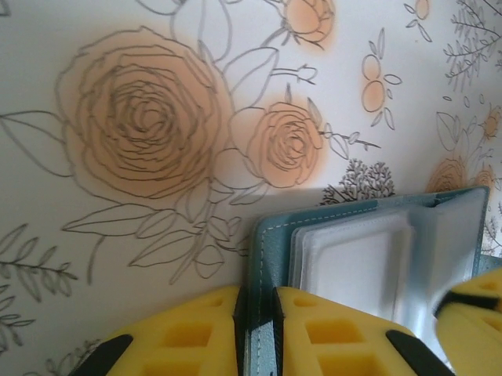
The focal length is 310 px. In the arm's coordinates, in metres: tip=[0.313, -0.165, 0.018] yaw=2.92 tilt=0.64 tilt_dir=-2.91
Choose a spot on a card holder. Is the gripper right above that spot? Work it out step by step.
Card holder: at (264, 258)
Where the gripper would land: (259, 300)
Gap right in the image ≈ 0.001 m
Gap up in the image ≈ 0.014 m
Image right, in the arm's axes = (cos(yaw), sin(yaw)) = (cos(2.92), sin(2.92)) = (-0.976, 0.220)
Image up, in the arm's axes = (-sin(yaw), cos(yaw)) = (-0.220, -0.976)
Move = gap right × image right + gap up × image up = 0.001 × (-0.976, 0.220) + 0.014 × (-0.220, -0.976) = (-0.004, -0.013) m
Target = tip + move = (0.313, -0.165) + (-0.004, -0.013) = (0.309, -0.178) m
Length of the move = √((-0.004)² + (-0.013)²) = 0.014 m
Lined up (within 0.02 m)? 0.014 < 0.02, so yes
